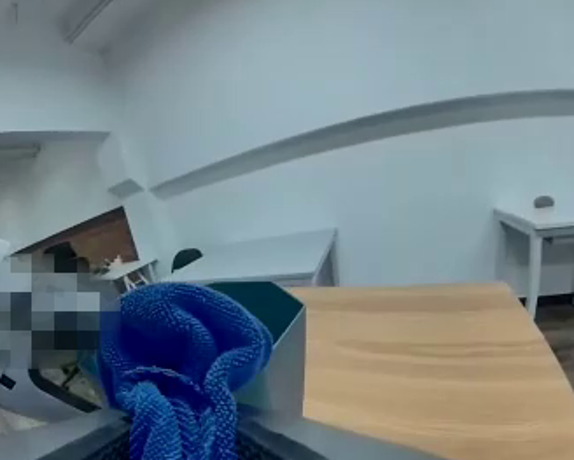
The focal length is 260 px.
How far does the camera sit from pixel (364, 209)? Report lengths in feet. Roughly is fine.
7 ft
Find the depth of pixel (37, 158). Report lengths in feet. Roughly is fine.
9 ft
How far does pixel (9, 55) lie from the point of view of this shot? Report lengths in feet. Roughly is fine.
4 ft
Distance of pixel (125, 154) from the lens? Report lengths in feet. Roughly is fine.
8 ft
What's the spatial distance between pixel (389, 114) and pixel (37, 158)? Report lengths in feet. Roughly is fine.
15 ft
Give the depth of pixel (315, 158) relative to the camera. Report lengths in feet. Roughly is fine.
7 ft
Pixel (125, 154) is how far from pixel (338, 280)? Report lengths in feet. Roughly is fine.
8 ft
What's the z-distance of pixel (338, 280) from the camera? Report lengths in feet. Roughly is fine.
8 ft
